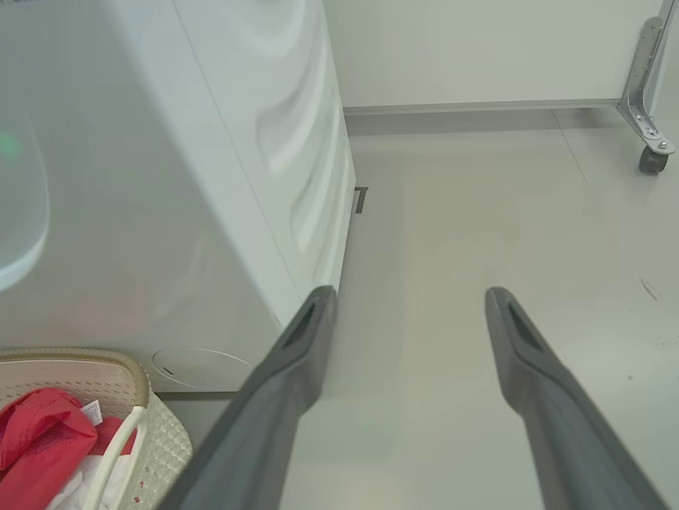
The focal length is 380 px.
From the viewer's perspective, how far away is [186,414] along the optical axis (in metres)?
0.478

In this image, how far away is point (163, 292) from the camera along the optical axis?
1.063ft

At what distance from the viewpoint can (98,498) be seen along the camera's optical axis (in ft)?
0.891

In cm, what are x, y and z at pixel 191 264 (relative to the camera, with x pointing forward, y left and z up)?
(29.7, 11.0, -0.7)

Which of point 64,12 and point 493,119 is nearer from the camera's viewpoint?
point 64,12

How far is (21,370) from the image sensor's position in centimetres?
41.5

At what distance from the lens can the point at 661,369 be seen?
394 mm

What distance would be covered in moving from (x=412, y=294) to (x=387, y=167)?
1.161ft

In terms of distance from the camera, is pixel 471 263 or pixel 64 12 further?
pixel 471 263

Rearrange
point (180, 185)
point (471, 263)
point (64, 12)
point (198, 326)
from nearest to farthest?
point (64, 12)
point (180, 185)
point (198, 326)
point (471, 263)

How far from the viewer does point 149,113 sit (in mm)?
216

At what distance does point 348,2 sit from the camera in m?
0.690

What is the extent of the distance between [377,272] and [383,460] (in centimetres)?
29.0

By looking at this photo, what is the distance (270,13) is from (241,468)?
40.2cm

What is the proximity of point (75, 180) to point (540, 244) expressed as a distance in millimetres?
583

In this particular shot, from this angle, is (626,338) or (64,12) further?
(626,338)

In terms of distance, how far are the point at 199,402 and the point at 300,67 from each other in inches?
16.53

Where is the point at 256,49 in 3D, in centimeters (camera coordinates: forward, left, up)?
(33.2, 6.7, 16.6)

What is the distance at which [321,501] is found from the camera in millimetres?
380

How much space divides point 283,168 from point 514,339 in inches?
12.82

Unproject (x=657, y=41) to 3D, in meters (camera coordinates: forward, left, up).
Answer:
(0.642, -0.586, 0.401)

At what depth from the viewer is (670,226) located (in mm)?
550

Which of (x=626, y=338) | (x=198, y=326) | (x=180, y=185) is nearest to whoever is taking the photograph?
(x=180, y=185)
